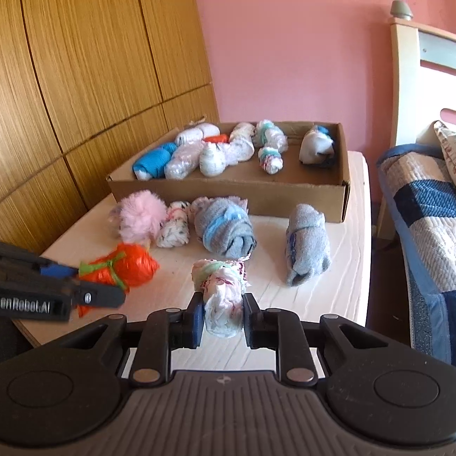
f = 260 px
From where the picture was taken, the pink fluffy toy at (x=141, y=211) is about 26.3 cm away.
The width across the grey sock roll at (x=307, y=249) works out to 3.5 cm.
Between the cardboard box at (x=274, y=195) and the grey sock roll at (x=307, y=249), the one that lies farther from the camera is the cardboard box.
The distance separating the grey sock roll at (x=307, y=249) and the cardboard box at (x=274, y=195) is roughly 8.9 cm.
